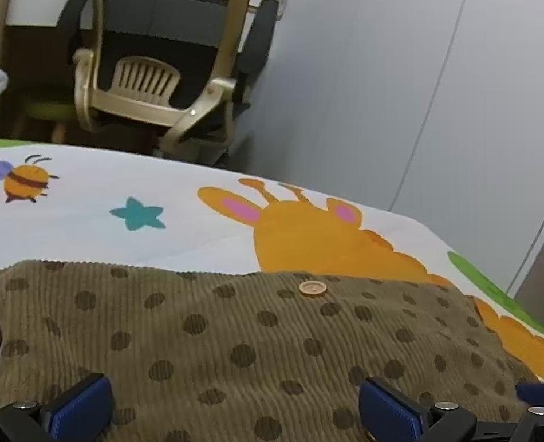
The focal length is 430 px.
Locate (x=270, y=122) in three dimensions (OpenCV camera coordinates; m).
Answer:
(-0.002, -0.351, 1.520)

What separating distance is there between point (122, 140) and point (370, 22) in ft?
2.56

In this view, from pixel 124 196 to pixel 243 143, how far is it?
1.34 metres

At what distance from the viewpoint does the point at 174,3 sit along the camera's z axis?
1217 mm

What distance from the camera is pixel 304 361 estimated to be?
6.39 inches

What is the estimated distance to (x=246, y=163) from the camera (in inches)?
65.02

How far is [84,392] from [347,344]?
4.28 inches

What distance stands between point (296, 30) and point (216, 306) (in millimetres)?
1402

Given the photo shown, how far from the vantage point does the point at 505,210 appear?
0.78m

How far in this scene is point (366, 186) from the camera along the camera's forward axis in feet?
3.69

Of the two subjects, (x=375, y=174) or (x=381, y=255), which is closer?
(x=381, y=255)

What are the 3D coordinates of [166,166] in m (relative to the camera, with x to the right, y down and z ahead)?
(-0.104, -0.056, 0.424)

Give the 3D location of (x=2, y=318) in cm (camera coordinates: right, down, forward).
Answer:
(-9.6, 3.2, 13.0)

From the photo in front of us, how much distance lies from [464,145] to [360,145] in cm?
32.8

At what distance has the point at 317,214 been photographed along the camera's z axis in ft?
1.38

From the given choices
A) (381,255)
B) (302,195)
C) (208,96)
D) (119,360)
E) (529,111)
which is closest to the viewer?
(119,360)

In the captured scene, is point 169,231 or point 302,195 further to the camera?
point 302,195

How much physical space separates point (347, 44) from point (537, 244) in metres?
0.77

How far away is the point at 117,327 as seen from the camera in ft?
0.49

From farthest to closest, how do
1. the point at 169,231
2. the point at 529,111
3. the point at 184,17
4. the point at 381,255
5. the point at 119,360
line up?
the point at 184,17 > the point at 529,111 > the point at 381,255 > the point at 169,231 > the point at 119,360

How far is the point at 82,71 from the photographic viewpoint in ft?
3.63

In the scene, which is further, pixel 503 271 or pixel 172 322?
pixel 503 271

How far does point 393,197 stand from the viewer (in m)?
1.04
